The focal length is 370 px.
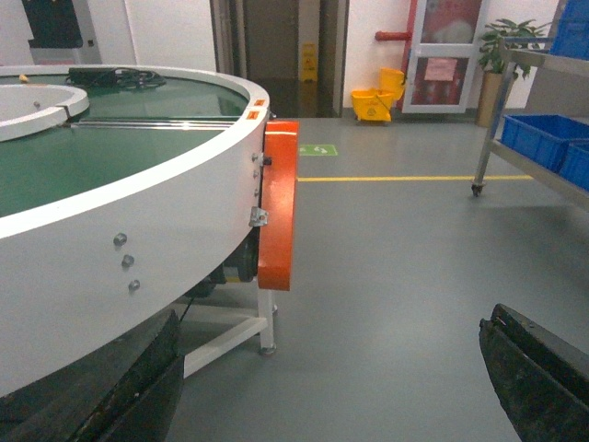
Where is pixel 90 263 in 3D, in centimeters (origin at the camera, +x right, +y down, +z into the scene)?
(-30.6, 5.0, 53.4)

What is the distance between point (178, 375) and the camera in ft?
0.408

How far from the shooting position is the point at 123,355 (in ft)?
0.261

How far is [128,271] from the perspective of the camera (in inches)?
23.06

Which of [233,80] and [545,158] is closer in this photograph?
[233,80]

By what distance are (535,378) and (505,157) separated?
238.1 cm

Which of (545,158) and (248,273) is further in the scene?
(545,158)

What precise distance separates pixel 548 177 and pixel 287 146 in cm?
152.5

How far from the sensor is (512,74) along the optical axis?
2.085 m

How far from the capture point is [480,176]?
2428mm

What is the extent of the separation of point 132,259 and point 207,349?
64.5 cm

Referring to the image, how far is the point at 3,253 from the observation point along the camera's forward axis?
0.452 meters

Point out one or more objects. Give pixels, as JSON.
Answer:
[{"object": "shelf", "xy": [488, 128]}]

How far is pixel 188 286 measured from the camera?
71.6cm

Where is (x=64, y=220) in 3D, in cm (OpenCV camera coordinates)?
(-31.6, -1.2, 49.1)

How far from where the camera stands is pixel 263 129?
940mm

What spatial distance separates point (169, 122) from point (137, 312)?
616 mm

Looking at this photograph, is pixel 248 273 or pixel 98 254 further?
pixel 248 273
